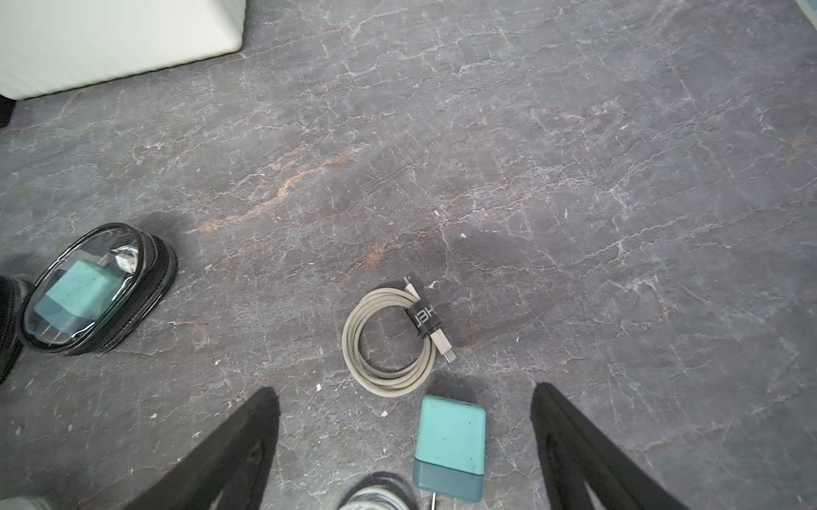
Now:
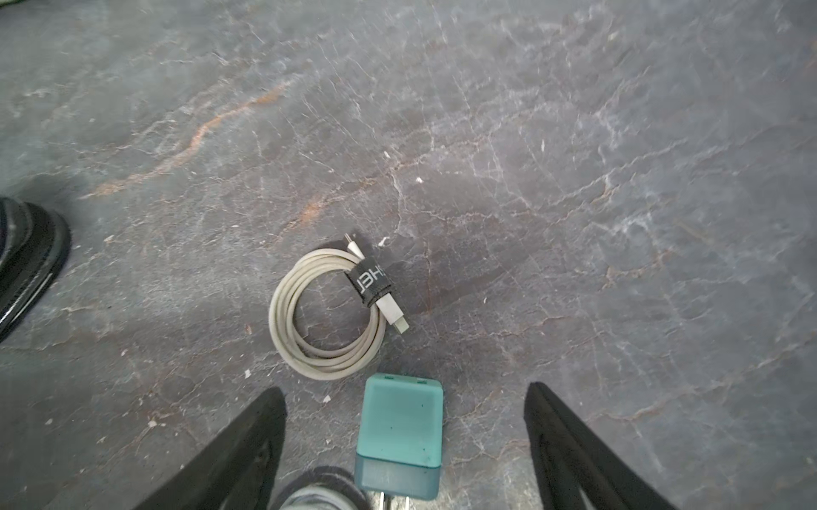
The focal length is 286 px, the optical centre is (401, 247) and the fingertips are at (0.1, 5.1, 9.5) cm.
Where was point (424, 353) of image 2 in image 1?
[466, 381]
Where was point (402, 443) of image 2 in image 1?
[453, 452]
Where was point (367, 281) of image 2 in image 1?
[423, 318]
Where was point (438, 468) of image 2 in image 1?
[482, 476]
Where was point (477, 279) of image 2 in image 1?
[511, 321]
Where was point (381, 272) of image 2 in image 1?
[434, 310]
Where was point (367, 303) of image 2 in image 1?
[422, 335]
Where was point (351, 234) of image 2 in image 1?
[407, 277]
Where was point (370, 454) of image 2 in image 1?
[427, 459]
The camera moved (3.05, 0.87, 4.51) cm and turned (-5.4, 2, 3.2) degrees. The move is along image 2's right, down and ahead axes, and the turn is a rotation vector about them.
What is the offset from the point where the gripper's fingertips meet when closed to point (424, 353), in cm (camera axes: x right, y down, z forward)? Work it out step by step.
Same point in image 1: (466, 381)
Lens distortion: small
Corrected for the turn = (466, 381) rotated by (5.4, -2, -3.2) degrees = (460, 345)
Parallax in x = 460 - 424 = 36 px
Pixels from centre = 460 - 401 = 59 px
Depth = (focal length * move right - pixels from centre * move ahead) / parallax = (286 * 3.05 - 59 * 4.51) / 36 = (872.3 - 266.09) / 36 = 606.21 / 36 = 16.8 cm
Right of the camera: about 1.4 cm
Down from the camera: about 5.8 cm
Offset = (right, down, depth) - fingertips = (1.4, 5.8, 16.8) - (0.1, 5.1, 9.5) = (1.3, 0.7, 7.3) cm
Is that point where the fingertips would close? no
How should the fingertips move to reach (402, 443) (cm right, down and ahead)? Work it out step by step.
Same point in image 1: (453, 452)
Lens distortion: small
Corrected for the turn = (453, 452) rotated by (5.4, -2, -3.2) degrees = (450, 410)
Parallax in x = 450 - 402 = 48 px
Pixels from centre = 450 - 401 = 49 px
Depth = (focal length * move right - pixels from centre * move ahead) / parallax = (286 * 3.05 - 49 * 4.51) / 48 = (872.3 - 220.99) / 48 = 651.31 / 48 = 13.6 cm
Right of the camera: about 0.0 cm
Down from the camera: about 8.7 cm
Offset = (right, down, depth) - fingertips = (0.0, 8.7, 13.6) - (0.1, 5.1, 9.5) = (-0.1, 3.6, 4.1) cm
Is that point where the fingertips would close? no
